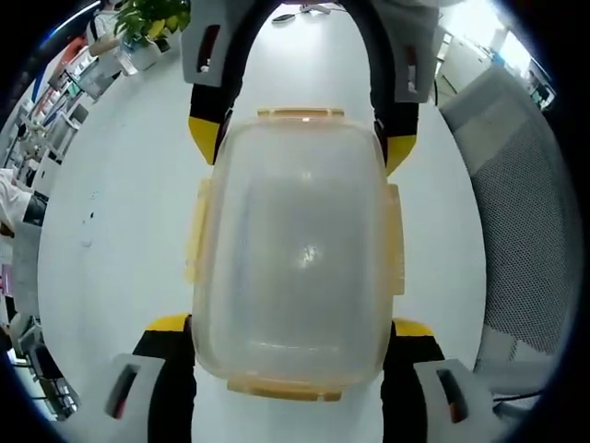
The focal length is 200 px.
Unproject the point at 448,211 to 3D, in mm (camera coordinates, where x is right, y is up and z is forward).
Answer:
(175, 19, 168)

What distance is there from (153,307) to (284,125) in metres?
0.220

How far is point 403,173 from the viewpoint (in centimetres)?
18.3

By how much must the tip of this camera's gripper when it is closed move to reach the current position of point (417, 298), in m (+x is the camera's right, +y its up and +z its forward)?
(0.119, -0.015, 0.024)

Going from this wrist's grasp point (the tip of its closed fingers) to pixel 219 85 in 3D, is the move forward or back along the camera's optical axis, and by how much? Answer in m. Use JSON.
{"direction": "back", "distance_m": 0.053}

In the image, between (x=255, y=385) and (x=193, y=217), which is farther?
(x=193, y=217)

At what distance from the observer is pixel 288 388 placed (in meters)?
0.080

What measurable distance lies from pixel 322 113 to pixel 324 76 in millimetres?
198

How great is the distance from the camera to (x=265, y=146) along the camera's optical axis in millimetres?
126

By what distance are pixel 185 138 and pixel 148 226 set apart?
0.126 meters

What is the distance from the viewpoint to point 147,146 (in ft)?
0.739

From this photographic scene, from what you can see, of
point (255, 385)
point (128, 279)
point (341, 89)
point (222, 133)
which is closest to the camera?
point (255, 385)

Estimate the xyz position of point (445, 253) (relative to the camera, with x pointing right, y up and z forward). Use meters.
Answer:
(0.159, -0.026, 0.157)

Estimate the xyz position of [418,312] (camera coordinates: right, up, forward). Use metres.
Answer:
(0.118, -0.079, 0.145)

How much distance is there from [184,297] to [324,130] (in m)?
0.192

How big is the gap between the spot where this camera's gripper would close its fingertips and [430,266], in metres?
0.142

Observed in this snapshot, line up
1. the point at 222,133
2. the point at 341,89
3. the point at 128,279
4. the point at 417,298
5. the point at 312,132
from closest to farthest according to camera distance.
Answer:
the point at 222,133 → the point at 312,132 → the point at 417,298 → the point at 128,279 → the point at 341,89

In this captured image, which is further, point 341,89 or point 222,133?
point 341,89

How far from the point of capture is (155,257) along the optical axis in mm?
176

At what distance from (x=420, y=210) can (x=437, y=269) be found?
0.063m

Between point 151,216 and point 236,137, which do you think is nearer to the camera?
point 236,137

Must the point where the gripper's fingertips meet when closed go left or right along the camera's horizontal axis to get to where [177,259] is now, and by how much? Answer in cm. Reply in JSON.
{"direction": "left", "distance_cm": 11.6}

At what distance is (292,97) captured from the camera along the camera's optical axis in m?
0.223

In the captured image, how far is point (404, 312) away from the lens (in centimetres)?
14.6

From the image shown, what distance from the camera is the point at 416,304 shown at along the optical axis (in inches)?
5.79

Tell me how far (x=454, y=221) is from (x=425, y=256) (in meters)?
0.063

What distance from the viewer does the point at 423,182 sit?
7.04 inches
